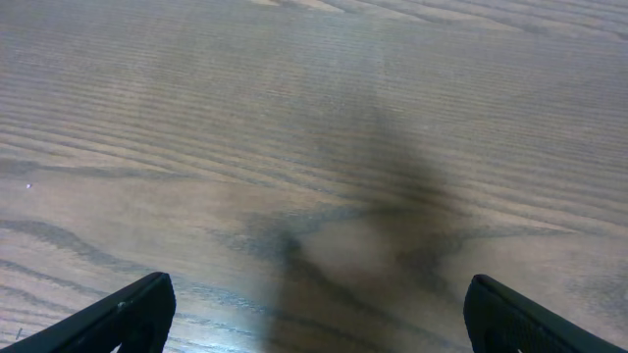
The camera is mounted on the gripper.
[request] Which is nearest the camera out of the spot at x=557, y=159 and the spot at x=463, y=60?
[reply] The spot at x=557, y=159
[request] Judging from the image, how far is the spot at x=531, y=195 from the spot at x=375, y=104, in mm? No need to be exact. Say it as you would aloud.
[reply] One hundred twenty-five millimetres
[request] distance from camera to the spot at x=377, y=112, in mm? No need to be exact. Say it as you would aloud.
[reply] Two hundred forty-one millimetres
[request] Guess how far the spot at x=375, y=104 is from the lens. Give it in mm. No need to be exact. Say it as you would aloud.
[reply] Two hundred forty-four millimetres
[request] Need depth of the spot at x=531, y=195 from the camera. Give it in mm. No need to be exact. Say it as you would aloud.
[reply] Two hundred twelve millimetres
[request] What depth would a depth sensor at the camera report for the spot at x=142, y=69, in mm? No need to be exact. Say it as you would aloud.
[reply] Two hundred sixty millimetres
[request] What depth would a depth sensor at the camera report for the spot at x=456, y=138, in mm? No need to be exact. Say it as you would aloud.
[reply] Two hundred thirty-one millimetres
